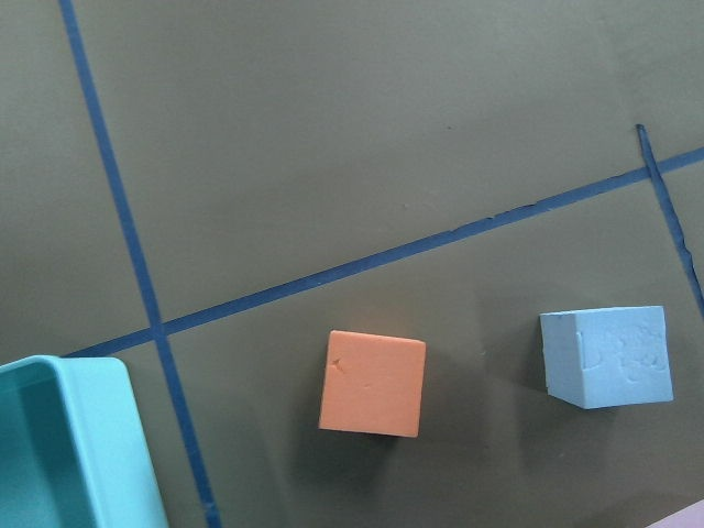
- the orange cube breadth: 0.061 m
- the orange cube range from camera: 0.324 m
